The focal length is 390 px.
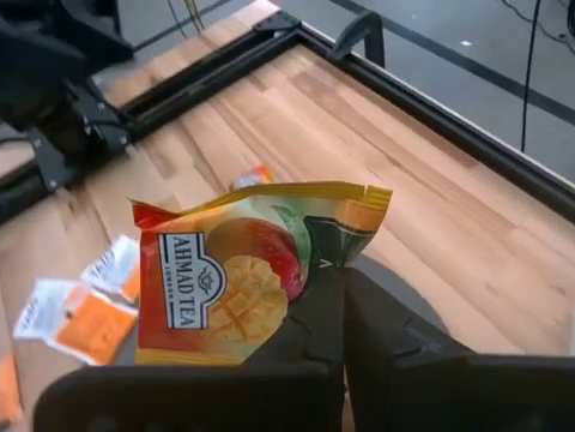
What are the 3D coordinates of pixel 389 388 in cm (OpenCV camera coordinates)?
(1.7, 2.8, 6.2)

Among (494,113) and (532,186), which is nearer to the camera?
(532,186)

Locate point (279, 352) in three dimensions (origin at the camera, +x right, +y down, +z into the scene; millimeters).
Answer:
(-1, 21, 61)

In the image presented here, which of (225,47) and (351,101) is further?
(225,47)

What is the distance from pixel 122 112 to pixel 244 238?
0.54m

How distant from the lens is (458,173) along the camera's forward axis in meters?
0.42

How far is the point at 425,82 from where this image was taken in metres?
1.74

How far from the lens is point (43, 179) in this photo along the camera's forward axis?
1.765ft

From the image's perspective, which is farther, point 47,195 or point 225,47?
point 225,47

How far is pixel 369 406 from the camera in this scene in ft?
0.24

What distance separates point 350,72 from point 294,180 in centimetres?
19.8

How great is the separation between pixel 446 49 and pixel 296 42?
59.54 inches

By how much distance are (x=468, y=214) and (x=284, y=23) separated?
0.43 m

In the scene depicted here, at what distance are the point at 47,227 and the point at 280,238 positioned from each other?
1.660 feet

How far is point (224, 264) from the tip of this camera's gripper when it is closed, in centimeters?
3.6

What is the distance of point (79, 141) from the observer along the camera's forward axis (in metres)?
0.53

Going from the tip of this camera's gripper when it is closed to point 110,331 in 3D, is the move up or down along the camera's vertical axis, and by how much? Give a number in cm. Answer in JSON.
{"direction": "down", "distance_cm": 9.8}

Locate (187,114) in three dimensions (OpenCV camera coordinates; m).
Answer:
(-0.148, -0.150, 0.585)

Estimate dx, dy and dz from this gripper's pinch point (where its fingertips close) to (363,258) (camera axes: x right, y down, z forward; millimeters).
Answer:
(61, 23, 277)

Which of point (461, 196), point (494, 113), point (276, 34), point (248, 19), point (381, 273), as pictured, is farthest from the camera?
point (494, 113)

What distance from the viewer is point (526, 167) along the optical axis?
385 mm

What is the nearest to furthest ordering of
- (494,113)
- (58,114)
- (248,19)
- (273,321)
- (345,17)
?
(273,321), (58,114), (248,19), (494,113), (345,17)

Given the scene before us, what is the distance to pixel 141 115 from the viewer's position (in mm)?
581

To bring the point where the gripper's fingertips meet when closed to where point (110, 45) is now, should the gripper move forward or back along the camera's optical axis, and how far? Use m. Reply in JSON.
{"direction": "forward", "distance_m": 0.151}

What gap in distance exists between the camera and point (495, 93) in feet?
5.25

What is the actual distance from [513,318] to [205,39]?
636 mm

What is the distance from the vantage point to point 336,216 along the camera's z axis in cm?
11.6
